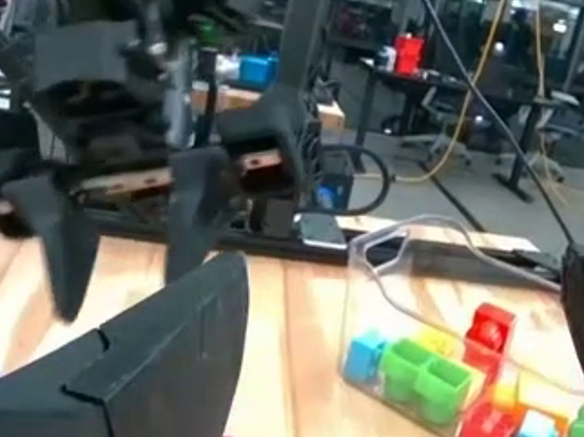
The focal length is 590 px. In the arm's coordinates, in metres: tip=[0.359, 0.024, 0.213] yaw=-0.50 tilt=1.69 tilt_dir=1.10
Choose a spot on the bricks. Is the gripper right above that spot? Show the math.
Bricks: pixel (485, 432)
Going straight down, the gripper lands: below the image
Offset right in the image ≈ 0.109 m
Offset up in the image ≈ 0.253 m
Image right, in the arm's axes = (cos(yaw), sin(yaw)) = (cos(-0.50), sin(-0.50)) = (0.878, -0.479)
Image up, in the arm's axes = (-sin(yaw), cos(yaw)) = (0.479, 0.878)
Move = offset right × image right + offset up × image up = 0.109 × (0.878, -0.479) + 0.253 × (0.479, 0.878) = (0.217, 0.170) m
New position = tip + move = (0.359, 0.024) + (0.217, 0.170) = (0.576, 0.194) m
Distance to move = √(0.217² + 0.170²) = 0.276 m
Lined up (within 0.02 m)? 0.276 ≥ 0.02, so no
